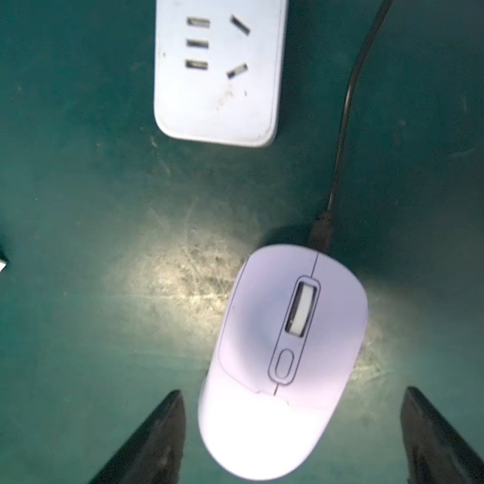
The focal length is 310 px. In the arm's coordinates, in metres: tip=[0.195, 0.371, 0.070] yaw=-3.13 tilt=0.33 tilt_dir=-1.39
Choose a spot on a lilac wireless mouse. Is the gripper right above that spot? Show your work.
Lilac wireless mouse: pixel (287, 360)
Where the gripper would land: (303, 389)
Gap right in the picture ≈ -0.005 m
Gap up in the picture ≈ 0.010 m
Picture right, in the arm's axes = (cos(yaw), sin(yaw)) = (cos(-3.13), sin(-3.13)) = (-1.000, -0.012)
Picture up, in the arm's axes = (-sin(yaw), cos(yaw)) = (0.012, -1.000)
Move = gap right × picture right + gap up × picture up = -0.005 × (-1.000, -0.012) + 0.010 × (0.012, -1.000) = (0.005, -0.010) m
Target = tip + move = (0.195, 0.371) + (0.005, -0.010) = (0.200, 0.361) m
Distance to move = √(0.005² + (-0.010)²) = 0.011 m
Lined up (within 0.02 m)? 0.011 < 0.02, so yes
